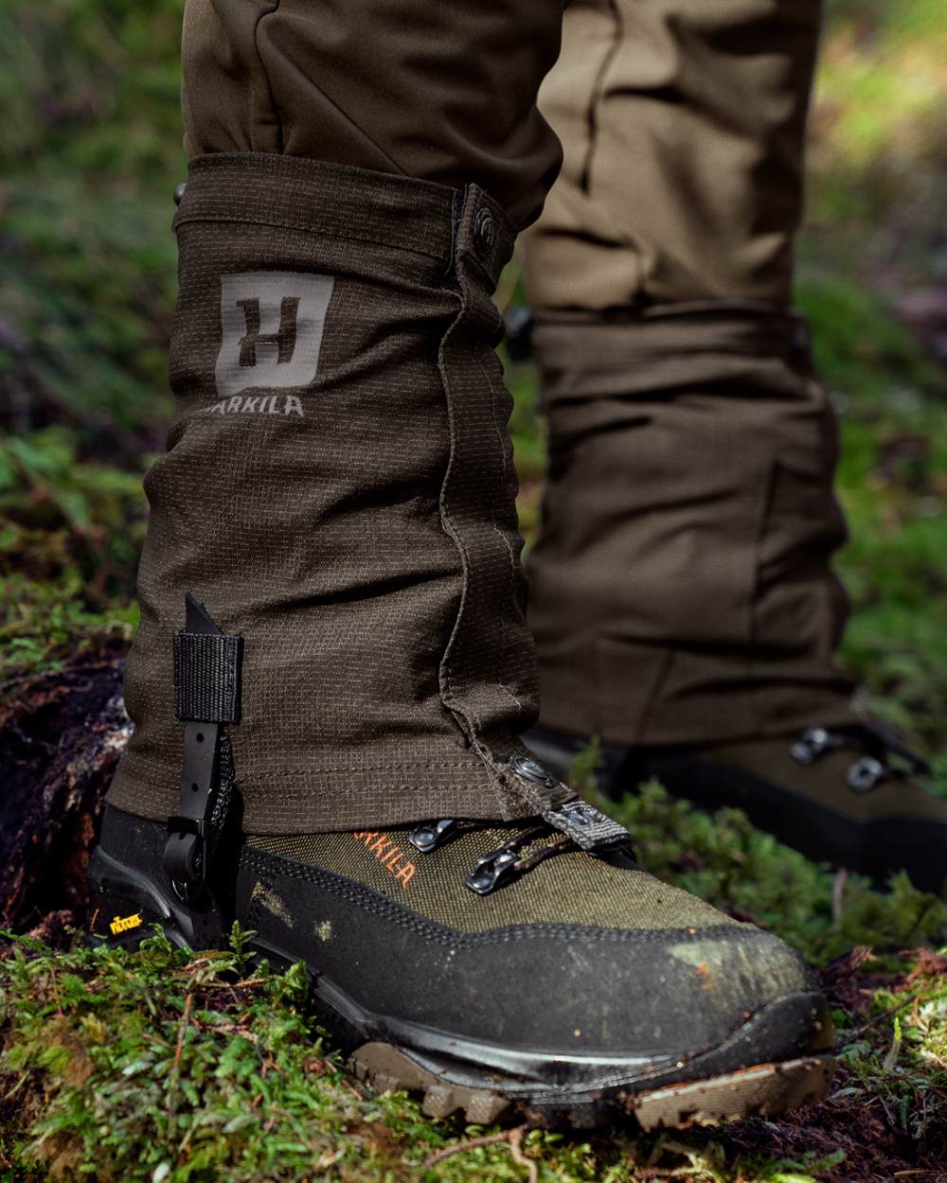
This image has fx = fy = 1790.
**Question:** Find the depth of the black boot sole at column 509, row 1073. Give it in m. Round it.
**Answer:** Approximately 0.64 metres

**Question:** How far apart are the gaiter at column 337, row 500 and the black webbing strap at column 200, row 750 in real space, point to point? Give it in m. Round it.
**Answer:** Approximately 0.11 metres

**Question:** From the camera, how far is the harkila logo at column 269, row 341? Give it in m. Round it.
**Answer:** Approximately 0.72 metres

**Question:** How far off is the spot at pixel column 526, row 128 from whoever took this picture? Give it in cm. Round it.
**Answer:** Approximately 74 centimetres

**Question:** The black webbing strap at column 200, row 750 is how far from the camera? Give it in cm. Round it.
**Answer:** Approximately 71 centimetres

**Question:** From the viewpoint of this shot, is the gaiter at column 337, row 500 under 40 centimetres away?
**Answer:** No

